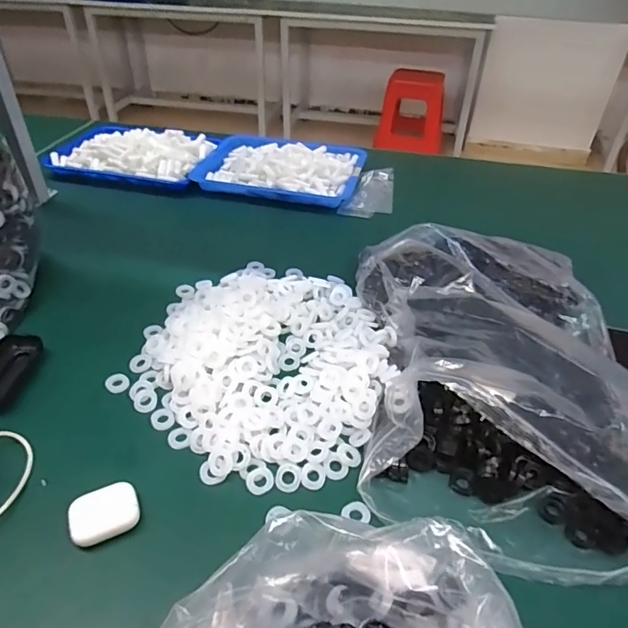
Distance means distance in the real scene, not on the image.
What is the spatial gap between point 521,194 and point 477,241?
656mm

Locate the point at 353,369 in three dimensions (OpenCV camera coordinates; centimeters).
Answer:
(4.6, 6.6, 57.4)

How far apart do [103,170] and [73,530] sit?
0.79m

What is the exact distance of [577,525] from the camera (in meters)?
0.46

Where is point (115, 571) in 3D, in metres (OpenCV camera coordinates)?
(-0.172, 0.223, 0.421)

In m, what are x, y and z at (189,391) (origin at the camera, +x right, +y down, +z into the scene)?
(-0.139, 0.086, 0.541)

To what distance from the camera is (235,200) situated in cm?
102.3

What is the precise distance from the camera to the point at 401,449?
1.587ft

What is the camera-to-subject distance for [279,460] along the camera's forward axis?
1.627 ft

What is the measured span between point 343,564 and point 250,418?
19.3 centimetres

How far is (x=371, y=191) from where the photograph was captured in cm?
98.5

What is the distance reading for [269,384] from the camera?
1.907 ft

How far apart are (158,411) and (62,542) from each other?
0.16m

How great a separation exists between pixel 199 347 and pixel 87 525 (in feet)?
0.69

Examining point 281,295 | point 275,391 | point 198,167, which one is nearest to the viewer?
point 275,391

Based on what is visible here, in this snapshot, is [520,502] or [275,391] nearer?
[520,502]

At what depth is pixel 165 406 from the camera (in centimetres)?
55.5

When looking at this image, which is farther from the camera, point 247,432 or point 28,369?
point 28,369

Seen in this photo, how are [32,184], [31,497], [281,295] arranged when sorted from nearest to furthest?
[31,497]
[281,295]
[32,184]

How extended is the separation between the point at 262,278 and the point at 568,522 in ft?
1.62

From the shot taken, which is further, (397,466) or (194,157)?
(194,157)

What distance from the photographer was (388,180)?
103.5 cm

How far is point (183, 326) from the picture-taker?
0.60 m
